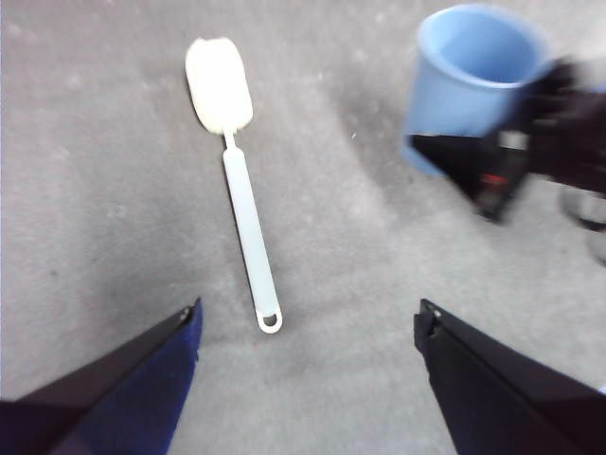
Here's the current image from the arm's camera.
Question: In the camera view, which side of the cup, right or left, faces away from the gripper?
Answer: Right.

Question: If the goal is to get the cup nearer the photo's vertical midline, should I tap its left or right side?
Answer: Right.

